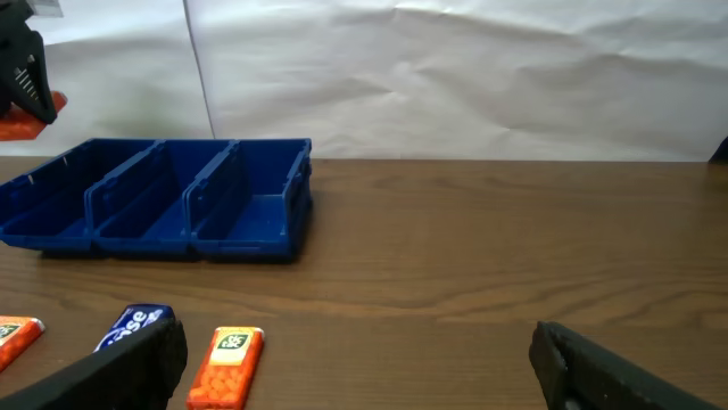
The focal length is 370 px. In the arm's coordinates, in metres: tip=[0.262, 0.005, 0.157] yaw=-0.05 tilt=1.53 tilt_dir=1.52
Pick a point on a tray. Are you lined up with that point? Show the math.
Tray: pixel (159, 195)
Where the gripper would land if lowered vertically: below the image
Gap right in the image ≈ -0.260 m
Gap up in the image ≈ 0.328 m
Image right, in the arm's axes = (cos(yaw), sin(yaw)) = (cos(-0.05), sin(-0.05)) = (0.999, -0.050)
Image up, in the arm's axes = (-sin(yaw), cos(yaw)) = (0.050, 0.999)
Move = gap right × image right + gap up × image up = -0.260 × (0.999, -0.050) + 0.328 × (0.050, 0.999) = (-0.243, 0.341) m
Target = tip + move = (0.262, 0.005) + (-0.243, 0.341) = (0.019, 0.346) m
Length of the move = √((-0.243)² + 0.341²) = 0.419 m
Lined up (within 0.02 m)? 0.419 ≥ 0.02, so no
